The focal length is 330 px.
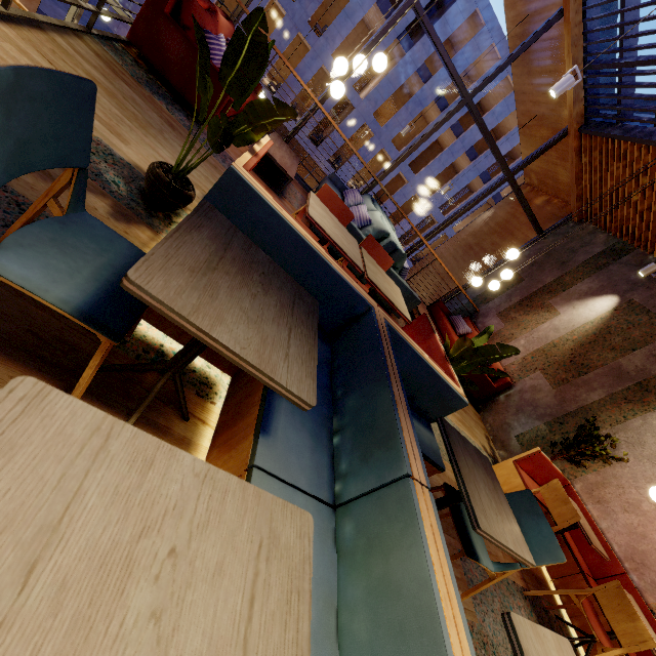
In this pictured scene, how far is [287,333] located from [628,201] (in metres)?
8.31

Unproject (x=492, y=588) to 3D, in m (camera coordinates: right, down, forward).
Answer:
(1.46, 2.32, 2.92)

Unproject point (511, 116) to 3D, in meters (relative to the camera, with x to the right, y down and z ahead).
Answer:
(13.14, -15.11, 23.42)

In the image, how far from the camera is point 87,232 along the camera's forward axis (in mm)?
1149

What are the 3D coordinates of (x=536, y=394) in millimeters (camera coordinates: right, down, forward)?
(3945, 1250, 6203)

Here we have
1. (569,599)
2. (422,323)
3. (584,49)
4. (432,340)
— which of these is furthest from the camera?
(584,49)

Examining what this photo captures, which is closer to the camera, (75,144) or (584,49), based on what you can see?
(75,144)

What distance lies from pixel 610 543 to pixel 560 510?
1.64 m

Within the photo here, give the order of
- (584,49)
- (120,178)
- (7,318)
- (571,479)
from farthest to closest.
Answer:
(584,49) → (571,479) → (120,178) → (7,318)

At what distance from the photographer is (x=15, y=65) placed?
753mm

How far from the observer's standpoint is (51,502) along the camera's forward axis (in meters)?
0.44

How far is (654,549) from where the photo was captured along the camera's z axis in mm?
4055

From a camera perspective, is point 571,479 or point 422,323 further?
point 571,479

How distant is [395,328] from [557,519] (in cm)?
324

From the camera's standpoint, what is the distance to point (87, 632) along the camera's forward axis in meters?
0.40

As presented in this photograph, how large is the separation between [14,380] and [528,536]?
109 inches

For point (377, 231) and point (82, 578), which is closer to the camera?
point (82, 578)

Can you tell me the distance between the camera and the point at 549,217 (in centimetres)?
877

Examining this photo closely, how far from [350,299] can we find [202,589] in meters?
1.68

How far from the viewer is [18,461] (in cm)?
44

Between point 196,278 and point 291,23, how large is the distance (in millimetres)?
24636

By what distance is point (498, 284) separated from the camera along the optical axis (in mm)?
6016

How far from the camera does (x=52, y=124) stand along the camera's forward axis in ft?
3.00
